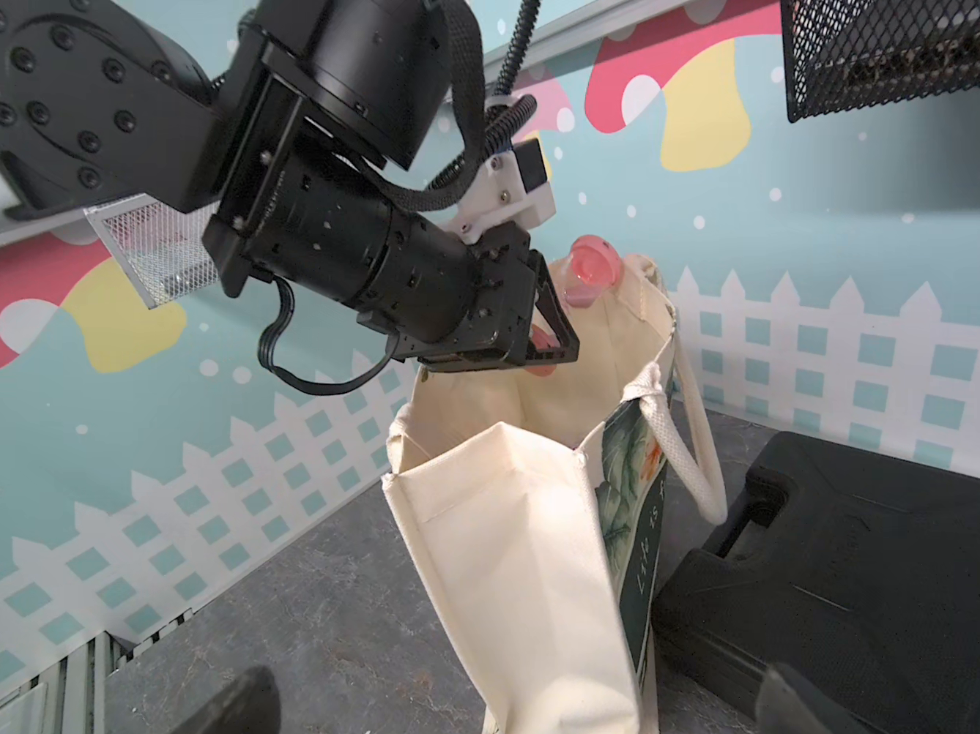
### Which vertical rule-of-thirds line is the black case at (871, 587) nearer to: right or left?
Right

### Turning the camera which way, right or left, would fail to move the black case at (871, 587) toward the centre of the frame?
Left

